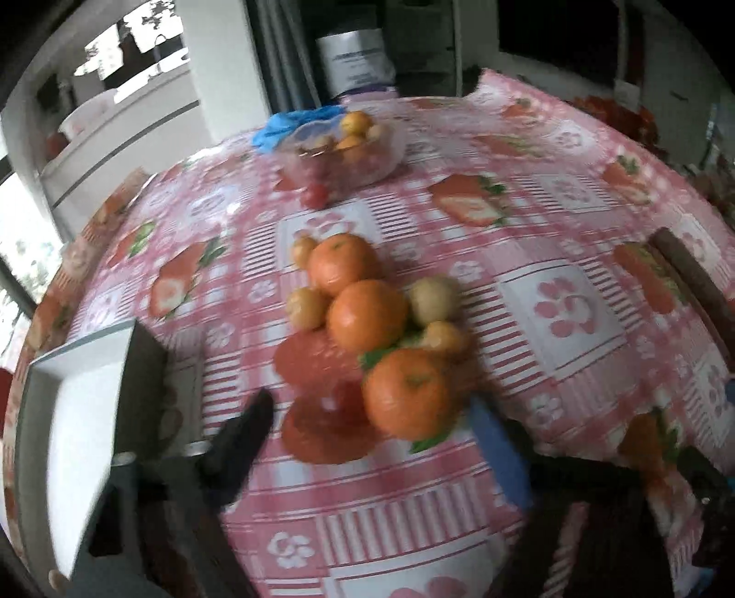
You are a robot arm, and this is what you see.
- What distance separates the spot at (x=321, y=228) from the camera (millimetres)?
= 208
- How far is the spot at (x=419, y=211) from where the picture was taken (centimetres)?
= 20.8
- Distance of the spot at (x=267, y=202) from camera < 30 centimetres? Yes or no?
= Yes
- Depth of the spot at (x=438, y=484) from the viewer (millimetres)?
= 100
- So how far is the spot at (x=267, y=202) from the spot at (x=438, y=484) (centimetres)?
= 26.6
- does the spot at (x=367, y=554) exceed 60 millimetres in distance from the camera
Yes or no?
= Yes
